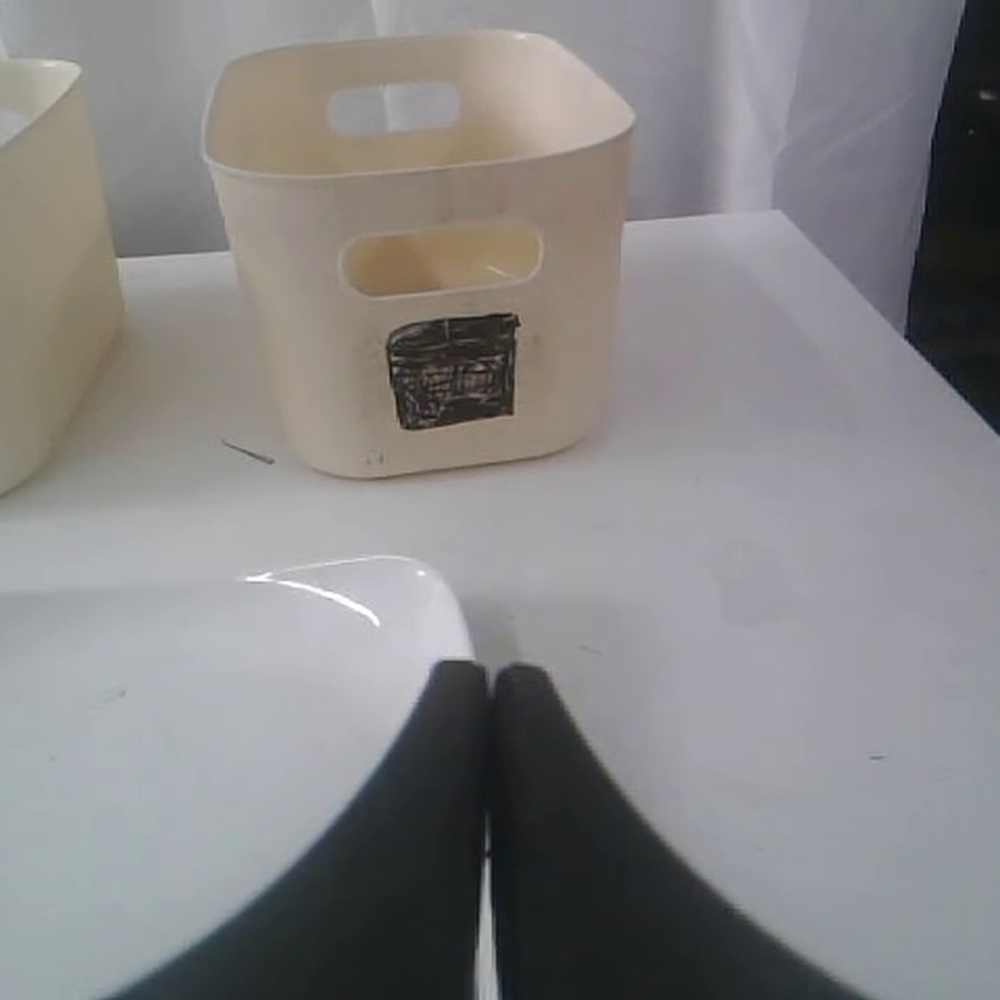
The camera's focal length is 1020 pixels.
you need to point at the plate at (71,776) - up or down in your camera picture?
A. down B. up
A.
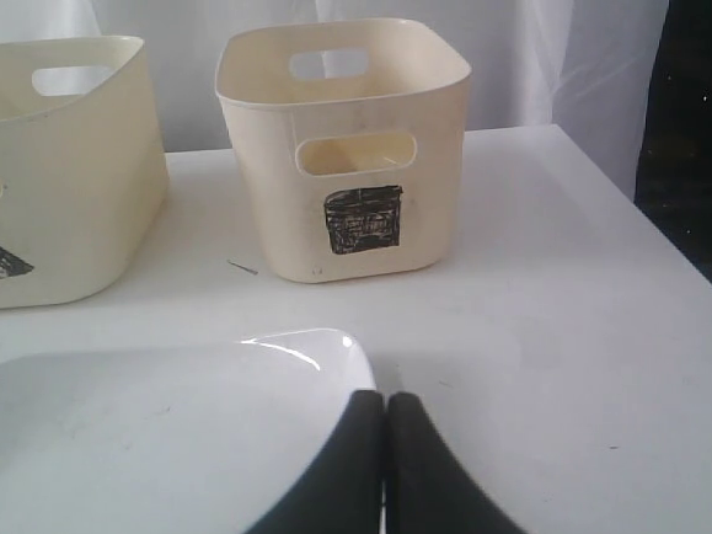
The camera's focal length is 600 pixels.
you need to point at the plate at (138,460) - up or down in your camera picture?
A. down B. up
A.
